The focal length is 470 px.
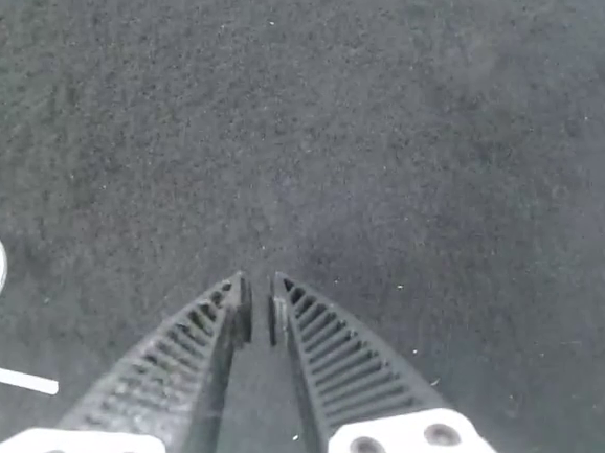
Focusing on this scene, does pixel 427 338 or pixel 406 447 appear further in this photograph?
pixel 427 338

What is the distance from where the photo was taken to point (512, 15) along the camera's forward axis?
0.201 meters

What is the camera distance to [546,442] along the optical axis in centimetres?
15.8

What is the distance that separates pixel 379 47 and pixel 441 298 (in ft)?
0.337

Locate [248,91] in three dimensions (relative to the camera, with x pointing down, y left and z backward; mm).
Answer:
(-53, 21, -185)

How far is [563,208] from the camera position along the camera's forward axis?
0.590ft

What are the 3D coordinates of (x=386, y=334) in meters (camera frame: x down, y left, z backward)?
(0.037, -0.029, -0.163)

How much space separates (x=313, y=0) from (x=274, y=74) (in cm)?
3.9

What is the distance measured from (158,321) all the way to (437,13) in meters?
0.165

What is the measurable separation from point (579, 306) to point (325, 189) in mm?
98

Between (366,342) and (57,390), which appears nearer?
(366,342)

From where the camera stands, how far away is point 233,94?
0.184 meters

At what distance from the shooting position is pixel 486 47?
196 mm

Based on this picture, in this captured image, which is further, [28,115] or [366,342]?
[28,115]

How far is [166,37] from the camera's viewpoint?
0.620ft

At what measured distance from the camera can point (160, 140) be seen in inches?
6.96

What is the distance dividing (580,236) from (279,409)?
124 millimetres

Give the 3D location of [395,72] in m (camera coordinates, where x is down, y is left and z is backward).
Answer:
(-0.062, -0.037, -0.191)

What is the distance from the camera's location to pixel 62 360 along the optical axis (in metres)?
0.154

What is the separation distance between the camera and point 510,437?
15.7cm

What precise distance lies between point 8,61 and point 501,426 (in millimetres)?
224
